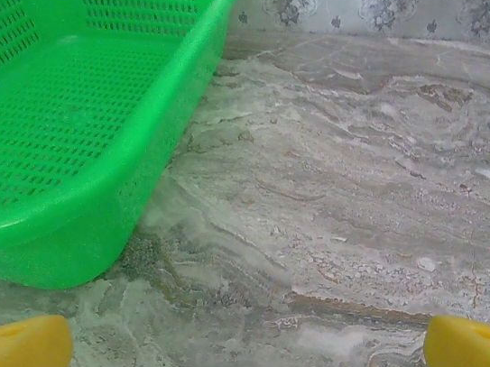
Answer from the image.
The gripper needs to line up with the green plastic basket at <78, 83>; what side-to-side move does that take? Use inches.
6.4 in to the left.
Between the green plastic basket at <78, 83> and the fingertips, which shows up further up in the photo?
The green plastic basket at <78, 83>.
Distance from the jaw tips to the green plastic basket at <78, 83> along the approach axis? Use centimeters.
28.6 cm.
